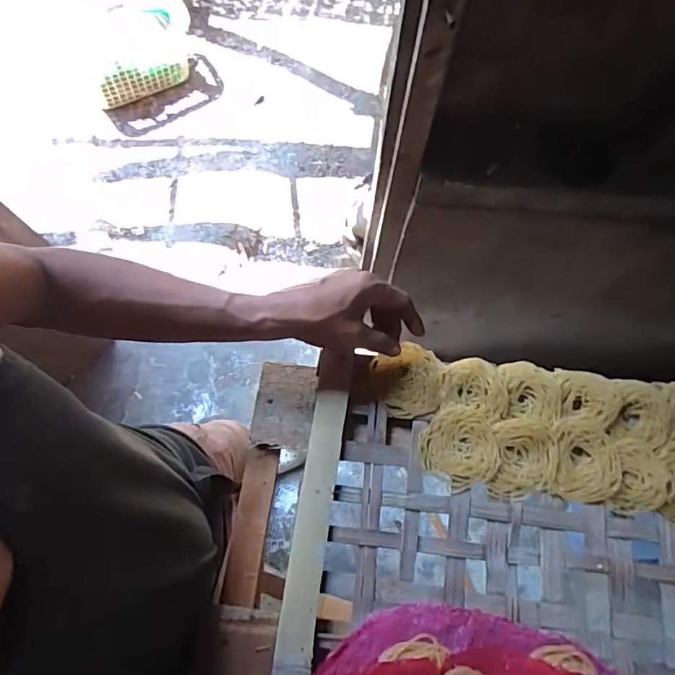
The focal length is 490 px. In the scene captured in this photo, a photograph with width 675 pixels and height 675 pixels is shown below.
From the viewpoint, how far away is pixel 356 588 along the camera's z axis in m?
0.43

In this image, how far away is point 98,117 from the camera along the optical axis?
1.58 metres

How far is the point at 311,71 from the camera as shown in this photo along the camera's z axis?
1.76 metres

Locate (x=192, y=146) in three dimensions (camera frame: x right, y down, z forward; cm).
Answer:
(-47.4, -62.5, 159.1)

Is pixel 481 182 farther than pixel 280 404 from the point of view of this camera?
Yes

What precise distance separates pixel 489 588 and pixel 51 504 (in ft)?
1.18

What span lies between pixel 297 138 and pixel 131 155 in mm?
544

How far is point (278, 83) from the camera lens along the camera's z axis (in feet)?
5.57

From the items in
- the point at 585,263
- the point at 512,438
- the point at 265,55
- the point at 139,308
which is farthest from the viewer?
the point at 265,55

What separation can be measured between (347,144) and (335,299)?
4.640 ft

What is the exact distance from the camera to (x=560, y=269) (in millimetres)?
890

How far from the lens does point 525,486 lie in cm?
45.8

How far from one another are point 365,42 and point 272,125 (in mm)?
502

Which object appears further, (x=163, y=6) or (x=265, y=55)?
(x=265, y=55)

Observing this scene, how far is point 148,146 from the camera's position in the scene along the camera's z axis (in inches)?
62.23

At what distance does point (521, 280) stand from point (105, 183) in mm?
1280

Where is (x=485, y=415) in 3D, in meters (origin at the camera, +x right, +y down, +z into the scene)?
(0.144, 0.076, 0.473)

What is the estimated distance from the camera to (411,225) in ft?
2.54

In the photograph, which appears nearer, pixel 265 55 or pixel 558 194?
pixel 558 194

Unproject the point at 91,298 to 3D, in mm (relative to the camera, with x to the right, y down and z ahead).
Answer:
(-198, -32, 391)

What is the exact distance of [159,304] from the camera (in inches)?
16.01

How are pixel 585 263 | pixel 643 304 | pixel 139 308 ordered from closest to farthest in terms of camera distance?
pixel 139 308 → pixel 585 263 → pixel 643 304

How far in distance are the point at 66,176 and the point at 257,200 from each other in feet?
2.01
